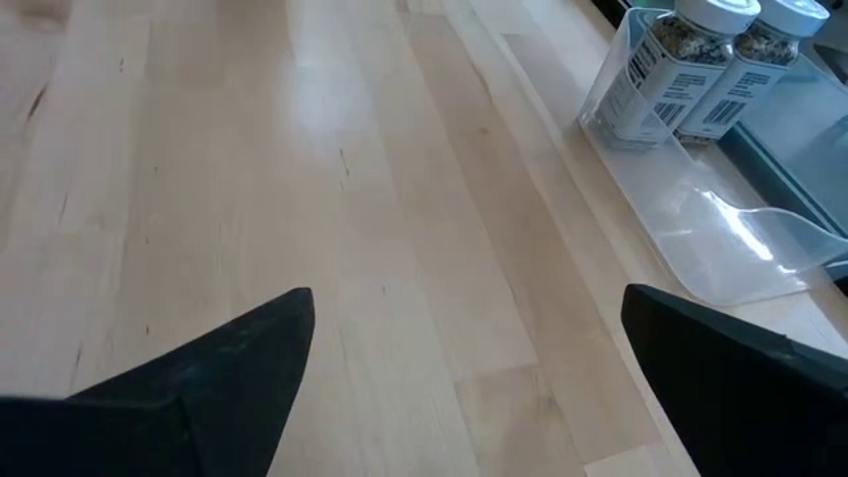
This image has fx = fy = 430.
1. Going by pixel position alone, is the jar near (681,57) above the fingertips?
Yes.
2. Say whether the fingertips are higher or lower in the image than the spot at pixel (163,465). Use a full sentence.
In the image, the fingertips appear higher than the spot at pixel (163,465).
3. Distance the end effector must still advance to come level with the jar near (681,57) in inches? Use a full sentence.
Along the gripper's pointing direction, the jar near (681,57) lies ahead of the fingertips by 7.5 inches.
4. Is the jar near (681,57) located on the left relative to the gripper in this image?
no
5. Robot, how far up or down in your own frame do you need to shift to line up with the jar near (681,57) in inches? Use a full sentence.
The end-effector-frame vertical offset from the gripper line to the jar near (681,57) comes out to 2.7 inches up.
